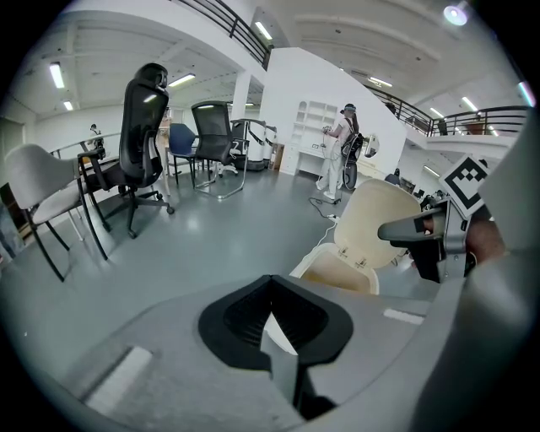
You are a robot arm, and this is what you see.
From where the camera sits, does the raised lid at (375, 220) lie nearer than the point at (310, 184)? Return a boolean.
True

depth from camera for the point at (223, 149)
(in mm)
Roughly 1205 mm.

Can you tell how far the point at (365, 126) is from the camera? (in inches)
Roughly 91.4 in.

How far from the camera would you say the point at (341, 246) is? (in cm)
Roughly 35.8 cm.

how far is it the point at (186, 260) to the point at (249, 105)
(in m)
Roughly 6.755 m.

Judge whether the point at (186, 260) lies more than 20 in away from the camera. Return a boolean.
True

